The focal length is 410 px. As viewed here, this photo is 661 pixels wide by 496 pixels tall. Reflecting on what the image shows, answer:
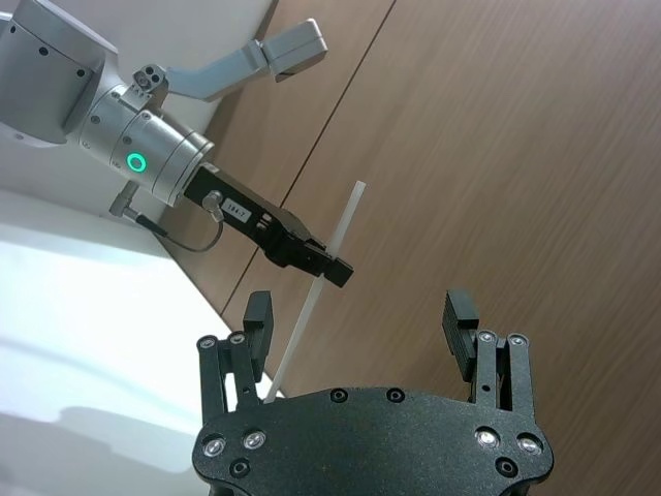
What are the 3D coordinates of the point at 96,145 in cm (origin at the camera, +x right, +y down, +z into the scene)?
(-16.4, -7.2, 28.0)

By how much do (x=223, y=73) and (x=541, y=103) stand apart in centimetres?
39.7

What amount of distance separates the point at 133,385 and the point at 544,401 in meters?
0.458

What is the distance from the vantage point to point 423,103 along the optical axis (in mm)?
613

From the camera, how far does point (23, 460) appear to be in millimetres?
324

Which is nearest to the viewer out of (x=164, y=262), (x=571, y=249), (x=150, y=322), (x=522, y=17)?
(x=571, y=249)

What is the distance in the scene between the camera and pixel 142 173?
0.285 metres

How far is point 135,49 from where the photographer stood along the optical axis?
940 mm

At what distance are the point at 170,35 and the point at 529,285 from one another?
0.978 metres

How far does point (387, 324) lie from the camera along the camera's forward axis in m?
0.543

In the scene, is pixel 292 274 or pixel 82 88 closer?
pixel 82 88

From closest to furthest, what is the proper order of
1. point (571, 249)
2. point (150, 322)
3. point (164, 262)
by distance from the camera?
point (571, 249) < point (150, 322) < point (164, 262)

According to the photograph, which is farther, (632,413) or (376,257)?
(376,257)

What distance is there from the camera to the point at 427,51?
2.096 feet

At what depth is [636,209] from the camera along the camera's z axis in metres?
0.404

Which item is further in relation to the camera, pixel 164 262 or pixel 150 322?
pixel 164 262

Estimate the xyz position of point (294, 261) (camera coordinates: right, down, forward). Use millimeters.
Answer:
(-29, 11, 315)

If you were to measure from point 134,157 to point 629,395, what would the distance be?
0.464 meters

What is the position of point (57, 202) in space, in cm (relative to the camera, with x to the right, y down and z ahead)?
(-67.4, -11.2, 98.5)

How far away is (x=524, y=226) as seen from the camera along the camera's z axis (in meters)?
0.468

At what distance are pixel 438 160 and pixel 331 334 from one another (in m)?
0.293

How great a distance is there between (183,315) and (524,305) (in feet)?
1.901

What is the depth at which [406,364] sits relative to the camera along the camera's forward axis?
51.2 centimetres
